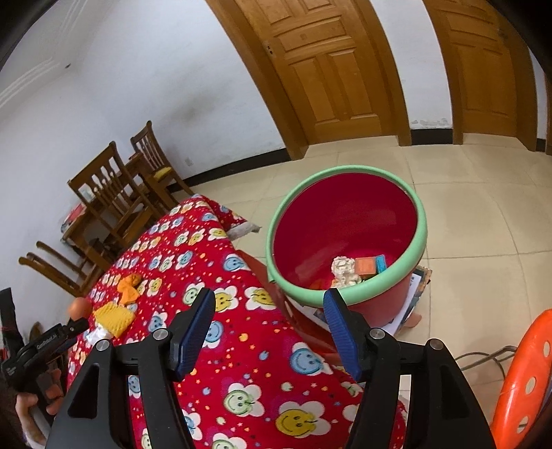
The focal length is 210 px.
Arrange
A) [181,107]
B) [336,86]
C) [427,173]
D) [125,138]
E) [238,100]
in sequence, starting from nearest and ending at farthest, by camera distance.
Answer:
[427,173] → [336,86] → [238,100] → [181,107] → [125,138]

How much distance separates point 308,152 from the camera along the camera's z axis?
1703 mm

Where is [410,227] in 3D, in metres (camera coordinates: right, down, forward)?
(0.209, -0.013, 0.271)

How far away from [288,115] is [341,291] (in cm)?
163.5

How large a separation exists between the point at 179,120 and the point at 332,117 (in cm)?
140.4

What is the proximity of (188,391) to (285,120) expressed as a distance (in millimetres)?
1679

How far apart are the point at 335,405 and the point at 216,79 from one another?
6.100ft

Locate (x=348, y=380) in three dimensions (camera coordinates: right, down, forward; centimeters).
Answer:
(7.9, 14.6, 17.0)

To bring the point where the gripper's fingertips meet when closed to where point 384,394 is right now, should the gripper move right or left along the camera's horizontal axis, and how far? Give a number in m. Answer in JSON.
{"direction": "right", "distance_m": 0.032}

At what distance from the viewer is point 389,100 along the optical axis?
1.160 metres

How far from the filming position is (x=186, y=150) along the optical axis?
198.4cm

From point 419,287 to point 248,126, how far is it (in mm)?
1668

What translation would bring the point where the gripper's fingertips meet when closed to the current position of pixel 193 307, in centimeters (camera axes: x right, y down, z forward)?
(-3.8, -0.3, -3.6)

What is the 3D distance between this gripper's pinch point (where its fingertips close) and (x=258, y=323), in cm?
8.2

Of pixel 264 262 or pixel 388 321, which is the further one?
pixel 264 262

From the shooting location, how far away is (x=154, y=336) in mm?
69

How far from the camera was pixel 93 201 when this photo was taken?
0.948 m

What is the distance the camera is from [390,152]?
123.5 cm

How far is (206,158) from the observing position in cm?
199.5

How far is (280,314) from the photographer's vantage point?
0.204 metres

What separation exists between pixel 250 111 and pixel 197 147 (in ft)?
2.396

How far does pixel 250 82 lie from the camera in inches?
49.94

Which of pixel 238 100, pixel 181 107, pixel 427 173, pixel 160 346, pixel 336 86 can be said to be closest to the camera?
pixel 160 346

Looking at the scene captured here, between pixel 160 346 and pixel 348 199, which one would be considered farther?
pixel 348 199

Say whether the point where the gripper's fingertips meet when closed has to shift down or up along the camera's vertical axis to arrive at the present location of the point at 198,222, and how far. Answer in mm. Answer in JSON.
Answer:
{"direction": "up", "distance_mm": 64}

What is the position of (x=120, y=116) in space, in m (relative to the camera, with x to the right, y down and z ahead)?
(-1.790, -1.431, 1.773)

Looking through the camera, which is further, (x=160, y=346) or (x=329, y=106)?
(x=329, y=106)
